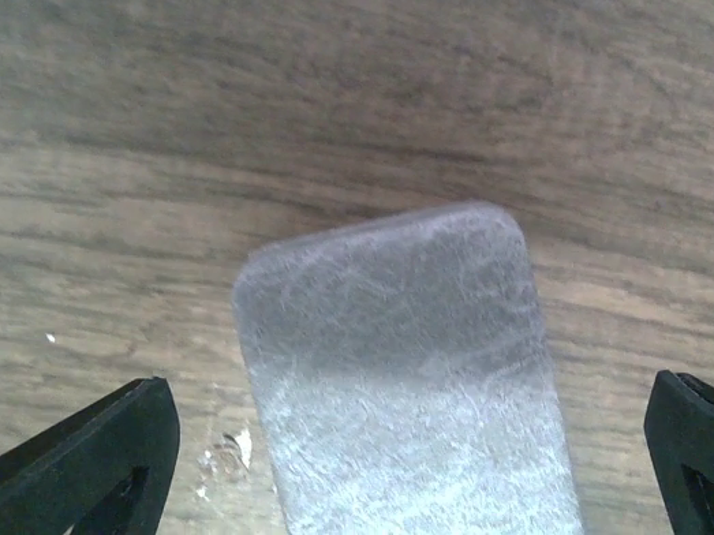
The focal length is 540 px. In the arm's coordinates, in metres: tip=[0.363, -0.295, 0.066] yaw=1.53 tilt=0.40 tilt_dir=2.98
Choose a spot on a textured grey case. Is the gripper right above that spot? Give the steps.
Textured grey case: pixel (393, 340)
Spot straight below the gripper: (408, 371)
Offset right in the image ≈ -0.002 m
Offset up in the image ≈ 0.007 m
Image right, in the arm's axes = (cos(yaw), sin(yaw)) = (cos(1.53), sin(1.53)) = (0.041, 0.999)
Image up, in the arm's axes = (-sin(yaw), cos(yaw)) = (-0.999, 0.041)
Move = offset right · image right + offset up · image up = -0.002 · (0.041, 0.999) + 0.007 · (-0.999, 0.041) = (-0.007, -0.002) m
New position = tip + move = (0.363, -0.295) + (-0.007, -0.002) = (0.356, -0.297) m
Distance to move = √((-0.007)² + (-0.002)²) = 0.007 m
Lined up (within 0.02 m)? 0.007 < 0.02, so yes
